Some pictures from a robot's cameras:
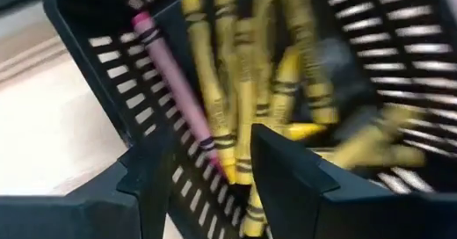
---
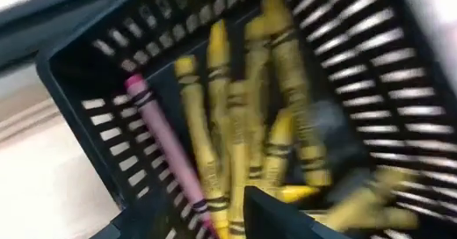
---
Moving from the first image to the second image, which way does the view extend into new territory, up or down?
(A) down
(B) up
(B)

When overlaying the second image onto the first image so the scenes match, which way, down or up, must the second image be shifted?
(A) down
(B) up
(B)

